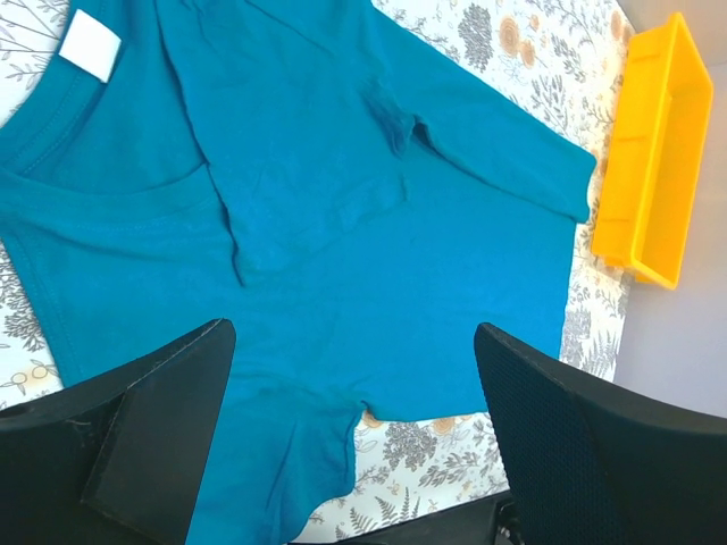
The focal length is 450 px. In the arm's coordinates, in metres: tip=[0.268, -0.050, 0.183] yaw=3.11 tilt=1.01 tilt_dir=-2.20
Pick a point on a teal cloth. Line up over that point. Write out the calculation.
Teal cloth: at (284, 169)
Where the gripper would land: (173, 283)
Gap right in the picture: about 0.077 m
Gap up in the picture: about 0.074 m
Picture right, in the arm's axes = (cos(yaw), sin(yaw)) = (cos(3.11), sin(3.11)) = (-1.000, 0.032)
Picture up, in the arm's axes = (-sin(yaw), cos(yaw)) = (-0.032, -1.000)
Move = gap right * picture right + gap up * picture up = 0.077 * (-1.000, 0.032) + 0.074 * (-0.032, -1.000) = (-0.079, -0.072) m
Goal = tip + move = (0.268, -0.050) + (-0.079, -0.072) = (0.189, -0.122) m
Length of the move = sqrt((-0.079)^2 + (-0.072)^2) = 0.107 m
Lined up to begin with (within 0.02 m)? 0.107 >= 0.02, so no
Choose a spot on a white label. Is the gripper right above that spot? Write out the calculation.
White label: at (89, 45)
Where the gripper would land: (173, 283)
Gap right in the picture: about -0.042 m
Gap up in the picture: about 0.127 m
Picture right, in the arm's axes = (cos(yaw), sin(yaw)) = (cos(3.11), sin(3.11)) = (-1.000, 0.032)
Picture up, in the arm's axes = (-sin(yaw), cos(yaw)) = (-0.032, -1.000)
Move = gap right * picture right + gap up * picture up = -0.042 * (-1.000, 0.032) + 0.127 * (-0.032, -1.000) = (0.038, -0.128) m
Goal = tip + move = (0.268, -0.050) + (0.038, -0.128) = (0.306, -0.178) m
Length of the move = sqrt(0.038^2 + (-0.128)^2) = 0.134 m
Lined up (within 0.02 m)? 0.134 >= 0.02, so no
